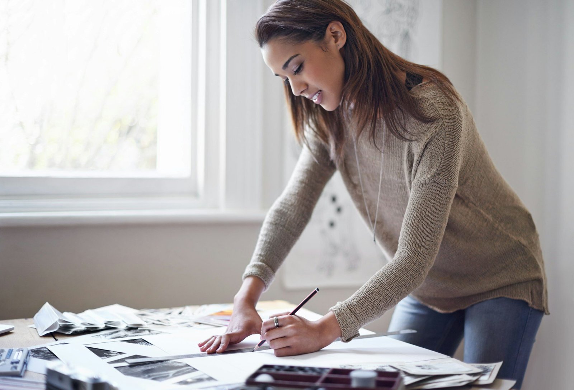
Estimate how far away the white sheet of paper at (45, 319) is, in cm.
115.7
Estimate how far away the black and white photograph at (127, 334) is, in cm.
107.3
